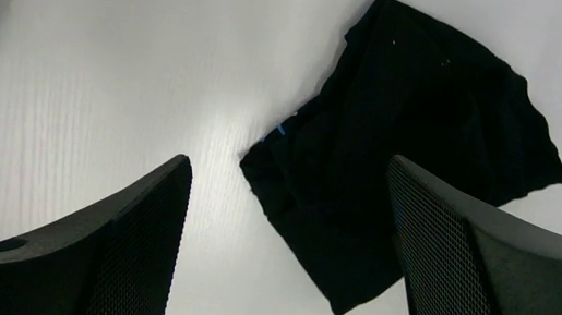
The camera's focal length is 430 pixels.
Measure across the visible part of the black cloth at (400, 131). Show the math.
Real size: about 24.8 cm
Opposite edges: (265, 214), (509, 66)
Apparent size = sqrt((509 - 265)^2 + (214 - 66)^2) = 285 px
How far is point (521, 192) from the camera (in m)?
0.397
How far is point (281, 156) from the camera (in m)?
0.336
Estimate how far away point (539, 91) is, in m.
0.416
